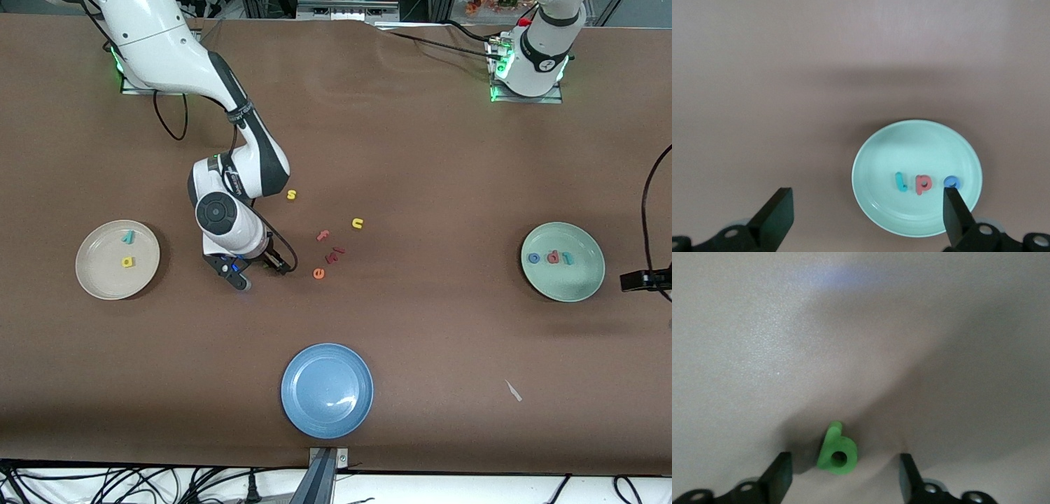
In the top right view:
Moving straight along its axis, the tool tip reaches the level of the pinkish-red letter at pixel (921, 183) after 24 centimeters.
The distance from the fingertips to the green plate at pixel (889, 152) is 24 centimeters.
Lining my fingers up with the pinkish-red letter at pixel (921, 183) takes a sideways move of 7 centimeters to the right.
